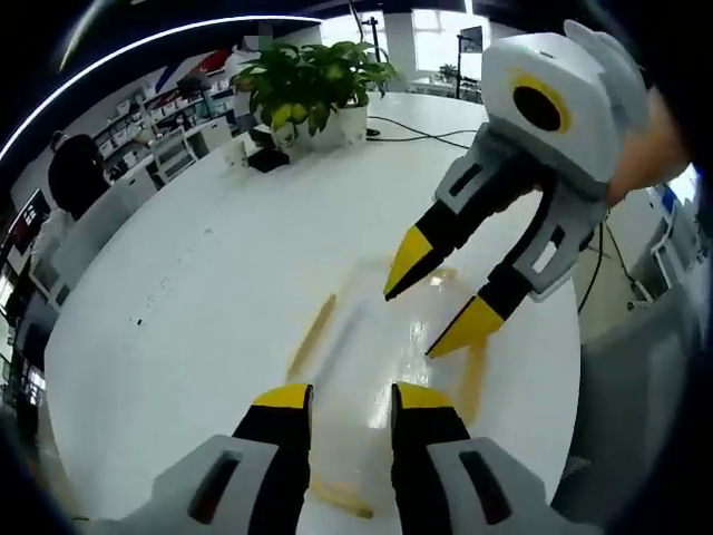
**Question:** Estimate depth: the white counter at (201, 290).
**Answer:** 28.3 centimeters

**Question:** Find out if the spot at pixel (380, 370) is farther than 10 centimeters from the camera
(Y/N)
**Answer:** Y

**Question:** Is the spot at pixel (397, 174) more distant from the camera than 90 centimeters? (Y/N)
**Answer:** N

**Question:** What's the length of the vector from the white counter at (201, 290) to the spot at pixel (442, 157)?
**Answer:** 54.3 centimeters

**Question:** What's the range from the camera to the spot at pixel (328, 476)?
**Answer:** 14.2 centimeters

**Question:** How far does the spot at pixel (193, 441) lie from the point of view of this shot?
**Answer:** 15.5 centimeters

**Question:** Which is nearer to the camera, would you say: the spot at pixel (382, 123) or the spot at pixel (228, 190)?
**Answer:** the spot at pixel (228, 190)

